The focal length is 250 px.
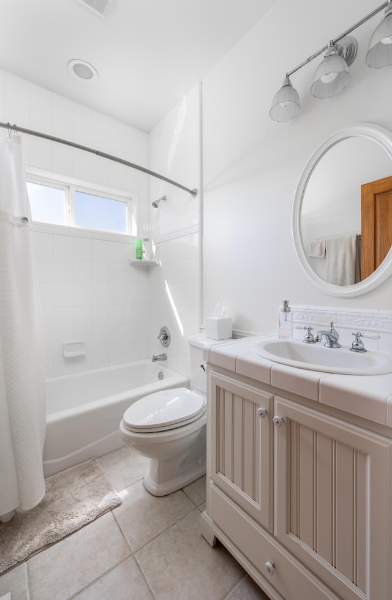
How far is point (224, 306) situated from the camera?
67.7 inches

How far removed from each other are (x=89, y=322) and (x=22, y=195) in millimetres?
1232

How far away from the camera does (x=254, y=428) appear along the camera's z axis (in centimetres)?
85

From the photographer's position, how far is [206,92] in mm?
1855

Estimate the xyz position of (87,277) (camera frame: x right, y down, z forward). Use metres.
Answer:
(-0.98, -0.21, 2.24)

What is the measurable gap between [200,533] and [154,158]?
2890mm

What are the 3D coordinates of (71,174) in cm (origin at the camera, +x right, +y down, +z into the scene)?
(-109, -109, 215)

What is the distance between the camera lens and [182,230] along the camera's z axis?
6.89 feet

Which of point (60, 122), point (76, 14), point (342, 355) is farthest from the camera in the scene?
point (60, 122)

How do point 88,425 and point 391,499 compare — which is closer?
point 391,499

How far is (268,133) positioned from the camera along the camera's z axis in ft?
4.64

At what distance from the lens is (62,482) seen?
4.73 ft

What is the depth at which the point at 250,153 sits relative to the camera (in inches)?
59.9

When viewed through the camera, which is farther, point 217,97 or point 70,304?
point 70,304

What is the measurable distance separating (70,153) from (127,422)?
2.22 m

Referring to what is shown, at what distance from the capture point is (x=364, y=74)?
1.03 m

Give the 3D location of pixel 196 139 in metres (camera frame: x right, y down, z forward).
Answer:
(0.00, -1.26, 1.94)

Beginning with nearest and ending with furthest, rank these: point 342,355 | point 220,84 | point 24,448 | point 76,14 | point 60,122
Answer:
point 342,355 → point 24,448 → point 76,14 → point 220,84 → point 60,122

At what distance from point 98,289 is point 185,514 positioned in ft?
5.94

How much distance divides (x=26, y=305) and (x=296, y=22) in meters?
2.02

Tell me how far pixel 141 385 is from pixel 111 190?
6.36ft

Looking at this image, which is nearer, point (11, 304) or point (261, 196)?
point (11, 304)

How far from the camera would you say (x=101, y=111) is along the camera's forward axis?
2230 mm
